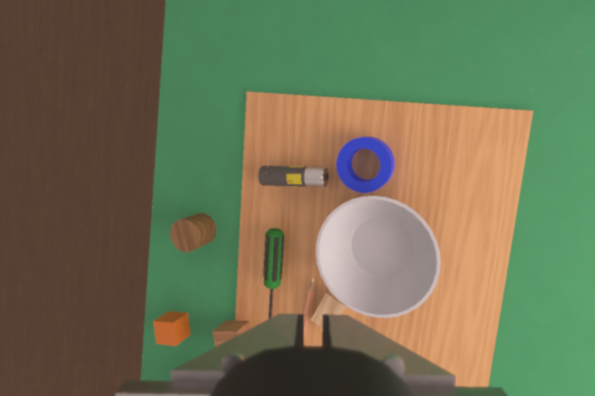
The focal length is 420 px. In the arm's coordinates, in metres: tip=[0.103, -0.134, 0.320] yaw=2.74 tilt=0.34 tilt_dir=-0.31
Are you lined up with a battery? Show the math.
Battery: at (293, 175)
Where the gripper would land: (412, 196)
Gap right in the image ≈ -0.113 m
Gap up in the image ≈ 0.016 m
Image right, in the arm's axes = (cos(yaw), sin(yaw)) = (cos(2.74), sin(2.74)) = (-0.920, 0.391)
Image up, in the arm's axes = (-sin(yaw), cos(yaw)) = (-0.391, -0.920)
Move = gap right × image right + gap up × image up = -0.113 × (-0.920, 0.391) + 0.016 × (-0.391, -0.920) = (0.098, -0.059) m
New position = tip + move = (0.103, -0.134) + (0.098, -0.059) = (0.201, -0.193) m
Distance to move = √(0.098² + (-0.059)²) = 0.114 m
Lined up (within 0.02 m)? 0.114 ≥ 0.02, so no
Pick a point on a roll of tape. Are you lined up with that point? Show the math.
Roll of tape: at (349, 172)
Where the gripper would land: (412, 196)
Gap right in the image ≈ -0.057 m
Gap up in the image ≈ 0.022 m
Image right, in the arm's axes = (cos(yaw), sin(yaw)) = (cos(2.74), sin(2.74)) = (-0.920, 0.391)
Image up, in the arm's axes = (-sin(yaw), cos(yaw)) = (-0.391, -0.920)
Move = gap right × image right + gap up × image up = -0.057 × (-0.920, 0.391) + 0.022 × (-0.391, -0.920) = (0.044, -0.043) m
New position = tip + move = (0.103, -0.134) + (0.044, -0.043) = (0.147, -0.177) m
Distance to move = √(0.044² + (-0.043)²) = 0.062 m
Lined up (within 0.02 m)? 0.062 ≥ 0.02, so no
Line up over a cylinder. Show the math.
Cylinder: at (193, 231)
Where the gripper would land: (412, 196)
Gap right in the image ≈ -0.225 m
Gap up in the image ≈ -0.050 m
Image right, in the arm's axes = (cos(yaw), sin(yaw)) = (cos(2.74), sin(2.74)) = (-0.920, 0.391)
Image up, in the arm's axes = (-sin(yaw), cos(yaw)) = (-0.391, -0.920)
Move = gap right × image right + gap up × image up = -0.225 × (-0.920, 0.391) + (-0.050) × (-0.391, -0.920) = (0.227, -0.042) m
New position = tip + move = (0.103, -0.134) + (0.227, -0.042) = (0.330, -0.176) m
Distance to move = √(0.227² + (-0.042)²) = 0.231 m
Lined up before moving (within 0.02 m)? 0.231 ≥ 0.02, so no
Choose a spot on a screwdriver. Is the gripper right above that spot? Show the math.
Screwdriver: at (272, 262)
Where the gripper would land: (412, 196)
Gap right in the image ≈ -0.137 m
Gap up in the image ≈ -0.078 m
Image right, in the arm's axes = (cos(yaw), sin(yaw)) = (cos(2.74), sin(2.74)) = (-0.920, 0.391)
Image up, in the arm's axes = (-sin(yaw), cos(yaw)) = (-0.391, -0.920)
Move = gap right × image right + gap up × image up = -0.137 × (-0.920, 0.391) + (-0.078) × (-0.391, -0.920) = (0.157, 0.018) m
New position = tip + move = (0.103, -0.134) + (0.157, 0.018) = (0.260, -0.116) m
Distance to move = √(0.157² + 0.018²) = 0.158 m
Lined up (within 0.02 m)? 0.158 ≥ 0.02, so no
